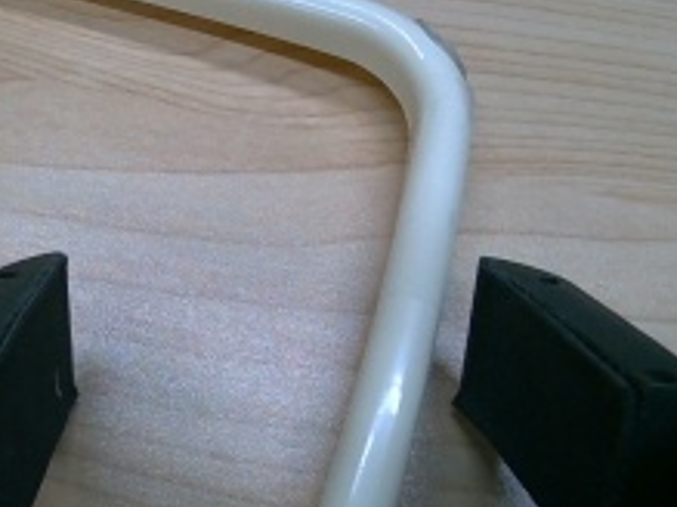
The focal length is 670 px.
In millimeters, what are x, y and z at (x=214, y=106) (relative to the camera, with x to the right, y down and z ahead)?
(-25, -30, 135)

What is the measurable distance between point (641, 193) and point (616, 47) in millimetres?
40

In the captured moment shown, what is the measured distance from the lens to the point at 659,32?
166mm

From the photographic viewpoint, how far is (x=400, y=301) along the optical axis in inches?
4.20

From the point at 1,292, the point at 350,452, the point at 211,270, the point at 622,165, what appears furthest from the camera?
the point at 622,165

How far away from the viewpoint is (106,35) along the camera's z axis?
0.462 feet

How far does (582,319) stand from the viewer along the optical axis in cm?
7.9

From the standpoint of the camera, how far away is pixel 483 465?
10.8cm

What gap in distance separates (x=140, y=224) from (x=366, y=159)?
46 millimetres

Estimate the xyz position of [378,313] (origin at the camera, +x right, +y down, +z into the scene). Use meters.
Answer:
(0.006, 0.009, 0.108)

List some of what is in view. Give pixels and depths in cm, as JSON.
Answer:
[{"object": "tube", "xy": [415, 242], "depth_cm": 11.2}]

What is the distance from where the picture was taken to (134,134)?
0.128m

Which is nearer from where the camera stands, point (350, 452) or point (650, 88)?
point (350, 452)

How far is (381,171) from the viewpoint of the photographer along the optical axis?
0.437 ft

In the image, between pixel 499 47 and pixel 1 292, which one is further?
pixel 499 47

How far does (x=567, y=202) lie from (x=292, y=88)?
58 mm

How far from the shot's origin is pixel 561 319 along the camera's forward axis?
0.261 feet

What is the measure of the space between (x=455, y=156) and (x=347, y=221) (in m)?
0.022
